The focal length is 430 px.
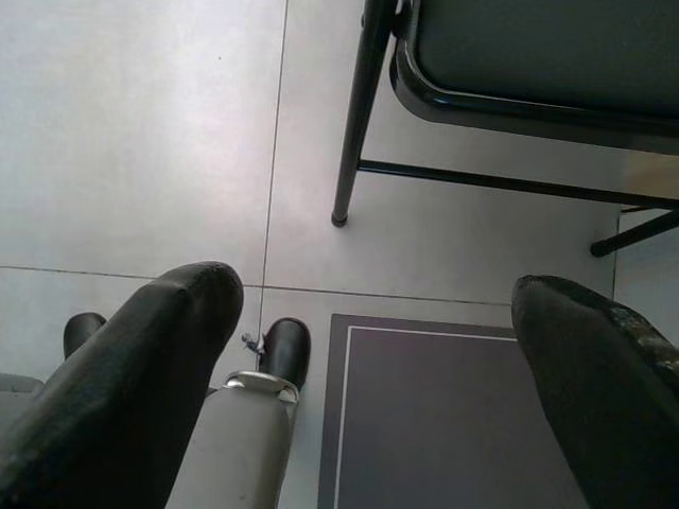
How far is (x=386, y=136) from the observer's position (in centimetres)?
67.7

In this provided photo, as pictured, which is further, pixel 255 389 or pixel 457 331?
pixel 457 331

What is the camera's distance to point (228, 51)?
653mm

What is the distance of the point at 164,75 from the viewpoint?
0.649m

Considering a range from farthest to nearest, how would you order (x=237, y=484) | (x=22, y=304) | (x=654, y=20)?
(x=22, y=304), (x=654, y=20), (x=237, y=484)

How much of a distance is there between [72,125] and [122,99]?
3.31 inches

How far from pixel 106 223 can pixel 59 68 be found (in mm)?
243

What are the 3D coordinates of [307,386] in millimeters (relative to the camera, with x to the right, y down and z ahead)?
(-49, 206, 645)

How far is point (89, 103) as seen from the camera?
25.34 inches

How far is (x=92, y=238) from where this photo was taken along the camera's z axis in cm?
64.2

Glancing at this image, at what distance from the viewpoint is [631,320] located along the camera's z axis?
0.228 ft

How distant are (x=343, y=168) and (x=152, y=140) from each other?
32.7 cm

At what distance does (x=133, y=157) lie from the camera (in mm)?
645

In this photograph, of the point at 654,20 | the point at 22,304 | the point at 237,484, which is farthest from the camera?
the point at 22,304

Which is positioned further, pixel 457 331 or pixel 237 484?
pixel 457 331

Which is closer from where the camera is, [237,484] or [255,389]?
[237,484]

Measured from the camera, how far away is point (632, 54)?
0.274 m

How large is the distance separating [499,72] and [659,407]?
26.5 centimetres

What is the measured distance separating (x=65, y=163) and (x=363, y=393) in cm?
56.5

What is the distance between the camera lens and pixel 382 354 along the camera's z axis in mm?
651

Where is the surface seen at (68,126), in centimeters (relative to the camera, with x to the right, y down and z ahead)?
(-40.7, -18.4, 64.2)

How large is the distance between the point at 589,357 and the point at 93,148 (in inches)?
28.49

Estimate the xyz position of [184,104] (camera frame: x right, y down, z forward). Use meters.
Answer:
(-0.236, -0.220, 0.650)
